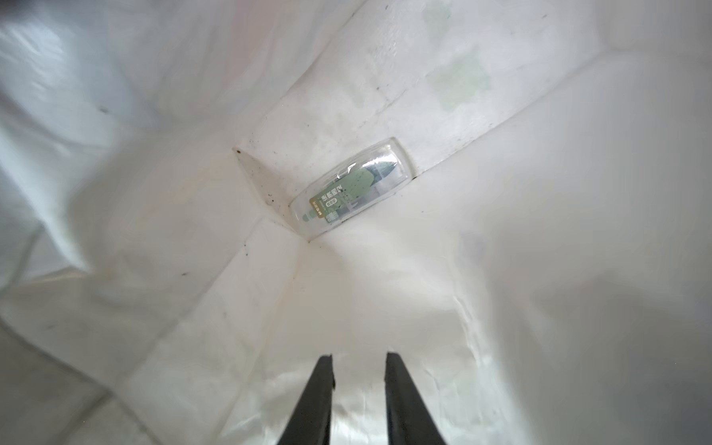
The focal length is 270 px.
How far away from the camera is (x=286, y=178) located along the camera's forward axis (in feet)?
0.953

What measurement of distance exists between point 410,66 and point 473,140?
7.8cm

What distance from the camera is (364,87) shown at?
9.38 inches

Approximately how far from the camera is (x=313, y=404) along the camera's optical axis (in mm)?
73

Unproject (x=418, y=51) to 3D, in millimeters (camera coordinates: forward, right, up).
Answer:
(214, 49, 127)

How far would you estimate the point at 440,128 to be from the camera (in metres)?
0.237

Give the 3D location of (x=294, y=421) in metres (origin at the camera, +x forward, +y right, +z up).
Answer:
(0.067, -0.016, -0.047)

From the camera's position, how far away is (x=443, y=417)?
11.8cm

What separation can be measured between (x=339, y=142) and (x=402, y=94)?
71 mm

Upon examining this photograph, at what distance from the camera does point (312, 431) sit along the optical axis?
0.065m

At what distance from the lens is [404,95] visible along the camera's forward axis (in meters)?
0.234

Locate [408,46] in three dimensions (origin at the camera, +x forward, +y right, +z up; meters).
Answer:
(0.213, 0.041, 0.129)

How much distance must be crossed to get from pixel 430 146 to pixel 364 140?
6.2 centimetres

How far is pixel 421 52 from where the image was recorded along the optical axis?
0.214m

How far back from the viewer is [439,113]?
0.763ft
